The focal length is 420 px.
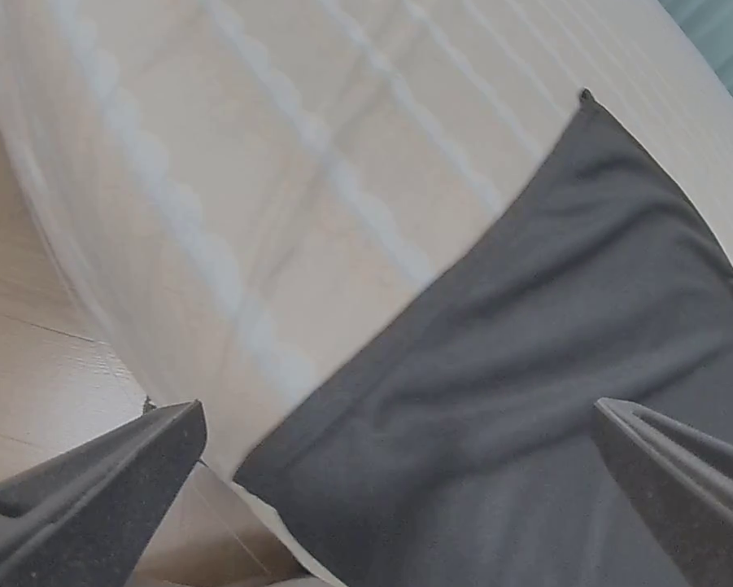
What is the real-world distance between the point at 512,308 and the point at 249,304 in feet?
0.429

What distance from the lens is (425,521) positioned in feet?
0.556

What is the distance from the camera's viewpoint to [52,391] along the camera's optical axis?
462mm

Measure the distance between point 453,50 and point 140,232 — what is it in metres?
0.249

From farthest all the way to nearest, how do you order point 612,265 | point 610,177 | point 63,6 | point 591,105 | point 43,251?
point 43,251 → point 591,105 → point 610,177 → point 612,265 → point 63,6

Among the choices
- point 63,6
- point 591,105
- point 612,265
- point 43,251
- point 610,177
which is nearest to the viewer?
point 63,6

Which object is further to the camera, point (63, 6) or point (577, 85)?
point (577, 85)

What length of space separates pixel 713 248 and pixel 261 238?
446mm

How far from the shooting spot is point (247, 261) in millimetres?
176

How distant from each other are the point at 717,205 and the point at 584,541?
47.7 centimetres

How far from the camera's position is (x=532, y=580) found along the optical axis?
17.5 centimetres

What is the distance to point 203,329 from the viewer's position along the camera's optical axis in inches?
6.92

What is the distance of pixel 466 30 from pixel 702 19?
4.893 ft

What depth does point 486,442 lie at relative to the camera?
0.607ft

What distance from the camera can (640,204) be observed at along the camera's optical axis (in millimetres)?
311

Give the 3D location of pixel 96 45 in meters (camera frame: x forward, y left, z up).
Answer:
(0.170, 0.142, 0.119)

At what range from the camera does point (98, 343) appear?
50.7 centimetres

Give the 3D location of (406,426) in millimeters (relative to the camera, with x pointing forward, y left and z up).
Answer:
(177, -16, -56)

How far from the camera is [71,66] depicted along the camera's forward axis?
172 millimetres

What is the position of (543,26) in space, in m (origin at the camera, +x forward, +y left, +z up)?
(0.364, -0.188, 0.279)

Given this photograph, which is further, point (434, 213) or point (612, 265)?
point (612, 265)

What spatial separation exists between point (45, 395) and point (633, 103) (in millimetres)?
797

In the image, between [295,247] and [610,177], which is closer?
[295,247]
